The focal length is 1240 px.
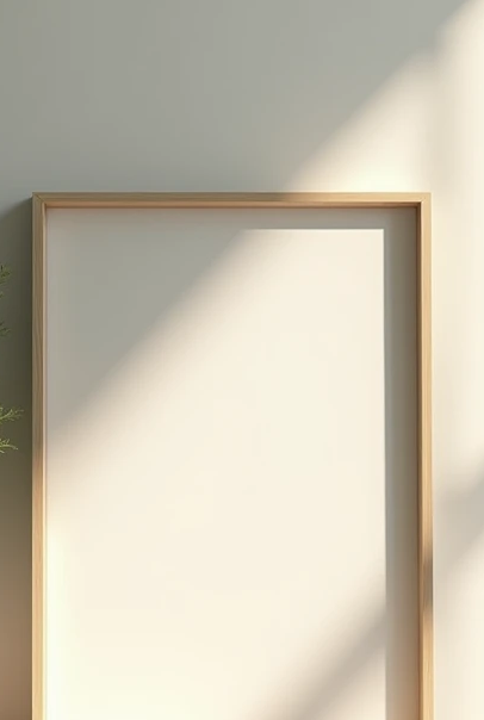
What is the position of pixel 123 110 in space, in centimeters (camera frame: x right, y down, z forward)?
(-19, -40, 203)

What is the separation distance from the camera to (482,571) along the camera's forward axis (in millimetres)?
1991

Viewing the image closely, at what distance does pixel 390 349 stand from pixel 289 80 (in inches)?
18.5

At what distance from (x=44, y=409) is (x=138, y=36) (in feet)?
2.05

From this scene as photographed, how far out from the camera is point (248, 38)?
2050 millimetres

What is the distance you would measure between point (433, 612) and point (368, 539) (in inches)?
5.9

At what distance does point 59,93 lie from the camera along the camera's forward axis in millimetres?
2027

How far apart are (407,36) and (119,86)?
474mm

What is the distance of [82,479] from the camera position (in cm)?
192

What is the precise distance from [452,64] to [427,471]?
67cm

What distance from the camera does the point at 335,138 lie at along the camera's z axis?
2041mm

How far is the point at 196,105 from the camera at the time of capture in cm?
203

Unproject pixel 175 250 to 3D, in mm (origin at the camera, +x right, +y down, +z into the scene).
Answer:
(-105, -172, 1972)

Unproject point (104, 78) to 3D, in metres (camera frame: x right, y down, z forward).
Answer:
(-0.22, -0.45, 2.03)

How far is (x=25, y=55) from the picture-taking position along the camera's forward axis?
6.66 feet

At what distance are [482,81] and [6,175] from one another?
2.58 feet

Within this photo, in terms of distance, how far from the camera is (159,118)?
6.65 feet

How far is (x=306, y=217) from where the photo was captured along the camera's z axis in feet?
6.53
